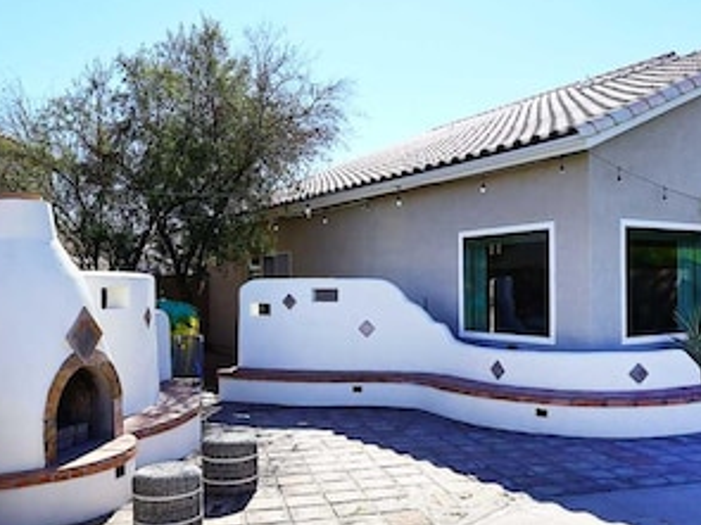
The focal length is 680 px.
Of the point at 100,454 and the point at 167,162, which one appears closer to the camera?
the point at 100,454

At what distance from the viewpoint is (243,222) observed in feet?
55.0

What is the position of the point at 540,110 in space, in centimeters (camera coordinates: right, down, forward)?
(426, -338, 1501)

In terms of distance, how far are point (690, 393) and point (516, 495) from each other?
441cm

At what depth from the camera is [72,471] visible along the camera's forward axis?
669 centimetres

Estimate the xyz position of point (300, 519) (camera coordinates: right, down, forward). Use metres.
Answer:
(-0.49, 2.60, 6.79)

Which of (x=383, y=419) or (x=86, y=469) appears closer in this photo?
(x=86, y=469)

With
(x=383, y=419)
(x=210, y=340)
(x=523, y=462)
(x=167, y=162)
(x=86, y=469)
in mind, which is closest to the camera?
(x=86, y=469)

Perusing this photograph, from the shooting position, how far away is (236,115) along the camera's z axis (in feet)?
52.4

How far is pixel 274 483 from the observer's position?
26.4ft

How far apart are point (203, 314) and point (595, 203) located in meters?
15.2

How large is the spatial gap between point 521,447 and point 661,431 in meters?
2.24

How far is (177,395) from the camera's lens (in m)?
10.9

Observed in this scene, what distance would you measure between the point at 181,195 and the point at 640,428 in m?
11.1

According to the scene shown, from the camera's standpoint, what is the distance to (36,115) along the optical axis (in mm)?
15930

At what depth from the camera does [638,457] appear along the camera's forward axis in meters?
8.75

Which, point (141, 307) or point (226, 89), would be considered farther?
point (226, 89)

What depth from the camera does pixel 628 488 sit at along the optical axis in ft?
24.5

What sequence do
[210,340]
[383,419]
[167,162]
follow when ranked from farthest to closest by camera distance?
[210,340], [167,162], [383,419]

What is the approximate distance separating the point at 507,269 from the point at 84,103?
1030cm

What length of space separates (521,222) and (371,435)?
4.57 metres

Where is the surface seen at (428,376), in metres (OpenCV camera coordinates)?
(1.48, 2.13, 12.47)

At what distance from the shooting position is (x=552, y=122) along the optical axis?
11985 millimetres
